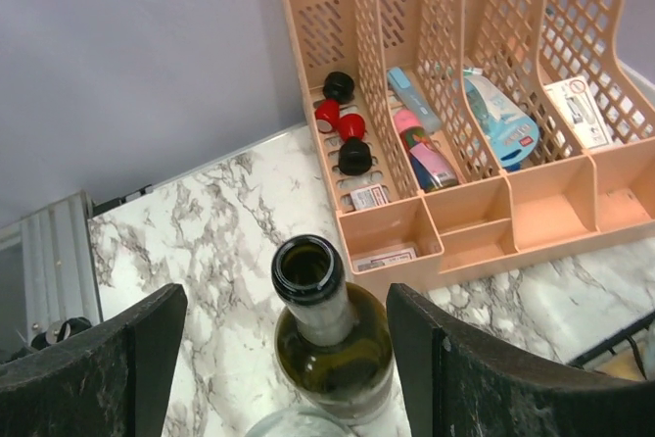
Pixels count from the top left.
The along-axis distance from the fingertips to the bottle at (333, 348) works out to 0.7in.
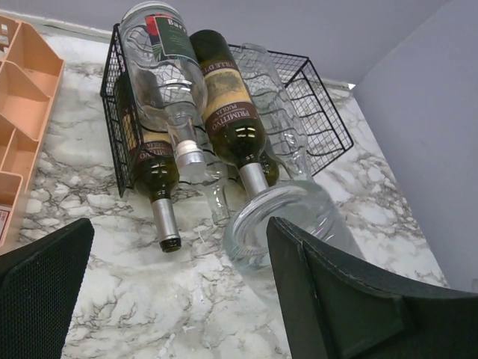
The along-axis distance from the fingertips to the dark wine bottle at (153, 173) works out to 8.6in.
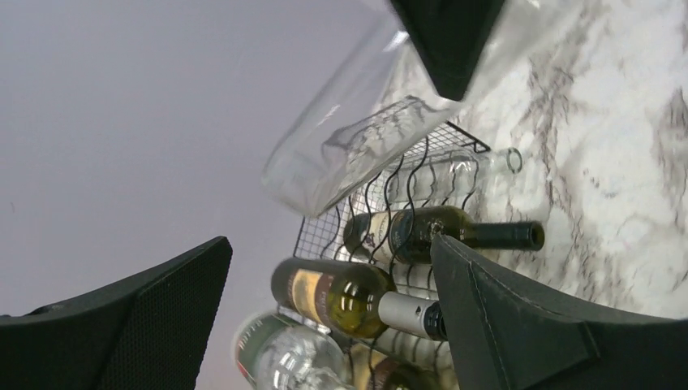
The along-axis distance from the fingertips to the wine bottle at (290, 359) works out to 0.8in.
